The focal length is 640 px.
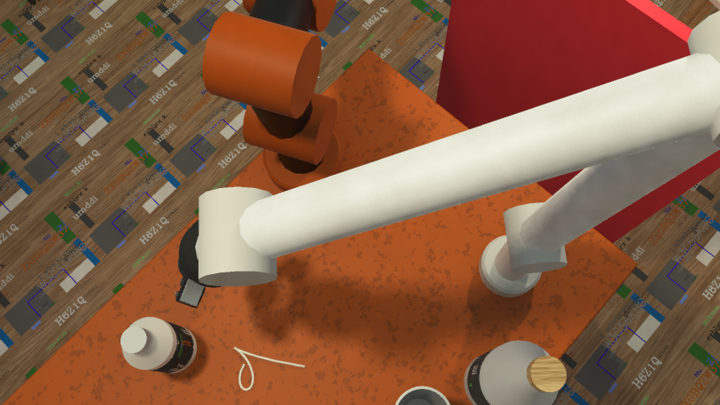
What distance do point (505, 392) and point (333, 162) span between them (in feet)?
1.325

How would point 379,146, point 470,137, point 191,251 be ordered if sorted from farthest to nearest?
1. point 379,146
2. point 191,251
3. point 470,137

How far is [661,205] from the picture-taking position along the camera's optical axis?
1.157m

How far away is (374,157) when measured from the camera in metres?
0.926

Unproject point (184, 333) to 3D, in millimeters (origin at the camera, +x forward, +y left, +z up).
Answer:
(820, 226, -168)

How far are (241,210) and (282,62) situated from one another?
0.589 ft

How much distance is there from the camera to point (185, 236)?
1.859 ft

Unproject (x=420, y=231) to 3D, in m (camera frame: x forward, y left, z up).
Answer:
(0.890, -0.085, -0.040)

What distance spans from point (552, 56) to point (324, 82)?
1057 mm

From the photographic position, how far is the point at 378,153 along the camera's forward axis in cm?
92.7

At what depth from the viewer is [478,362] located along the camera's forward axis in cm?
72.8

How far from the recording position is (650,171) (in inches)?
17.74

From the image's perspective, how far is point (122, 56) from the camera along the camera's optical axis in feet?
6.797

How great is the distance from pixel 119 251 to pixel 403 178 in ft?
5.371

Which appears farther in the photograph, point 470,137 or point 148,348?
point 148,348

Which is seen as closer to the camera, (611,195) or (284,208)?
(284,208)

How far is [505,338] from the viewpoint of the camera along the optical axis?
0.842 meters
